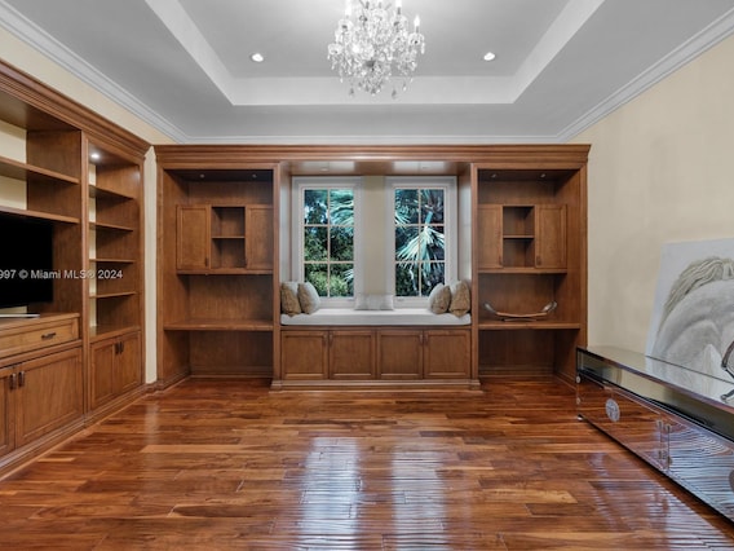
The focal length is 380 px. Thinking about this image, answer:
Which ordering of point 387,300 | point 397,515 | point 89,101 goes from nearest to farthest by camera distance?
point 397,515
point 89,101
point 387,300

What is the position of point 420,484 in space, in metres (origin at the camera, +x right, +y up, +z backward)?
(0.31, -1.20, -2.18)

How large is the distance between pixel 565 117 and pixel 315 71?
2.59m

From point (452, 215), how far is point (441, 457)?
2.92m

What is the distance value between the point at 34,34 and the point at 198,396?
10.2 ft

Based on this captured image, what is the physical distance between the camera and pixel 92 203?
3450 millimetres

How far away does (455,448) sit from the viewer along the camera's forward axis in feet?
8.60

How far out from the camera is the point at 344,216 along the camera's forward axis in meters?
4.66

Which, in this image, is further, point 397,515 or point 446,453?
point 446,453

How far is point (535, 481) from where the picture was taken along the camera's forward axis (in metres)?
2.21

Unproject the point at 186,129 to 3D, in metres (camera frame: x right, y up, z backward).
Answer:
(-2.02, 1.63, -4.28)

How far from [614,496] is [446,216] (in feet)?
10.6

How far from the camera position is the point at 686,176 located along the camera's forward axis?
2.66 metres

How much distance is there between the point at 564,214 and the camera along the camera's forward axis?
4094 mm

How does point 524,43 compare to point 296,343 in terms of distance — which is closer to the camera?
point 524,43

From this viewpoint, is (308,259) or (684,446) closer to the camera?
(684,446)

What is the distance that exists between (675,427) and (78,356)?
4.00 meters

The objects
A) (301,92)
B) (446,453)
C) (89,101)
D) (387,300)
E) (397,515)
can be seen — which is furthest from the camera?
(387,300)

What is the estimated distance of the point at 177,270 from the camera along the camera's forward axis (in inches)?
163

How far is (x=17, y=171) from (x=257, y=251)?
2.09 m

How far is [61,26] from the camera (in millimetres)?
2548

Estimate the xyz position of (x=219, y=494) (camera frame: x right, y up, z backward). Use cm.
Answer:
(-82, -121, -211)

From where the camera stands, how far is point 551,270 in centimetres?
407
